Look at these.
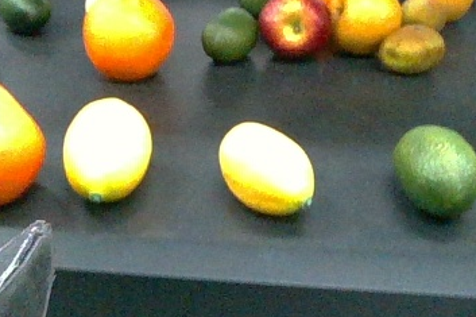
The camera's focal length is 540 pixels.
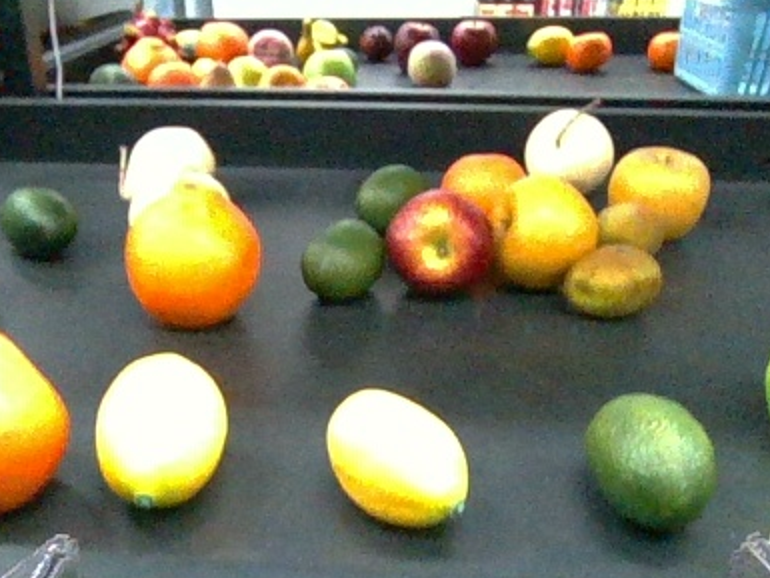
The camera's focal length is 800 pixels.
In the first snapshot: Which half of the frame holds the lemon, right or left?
left
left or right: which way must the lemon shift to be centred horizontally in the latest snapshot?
right
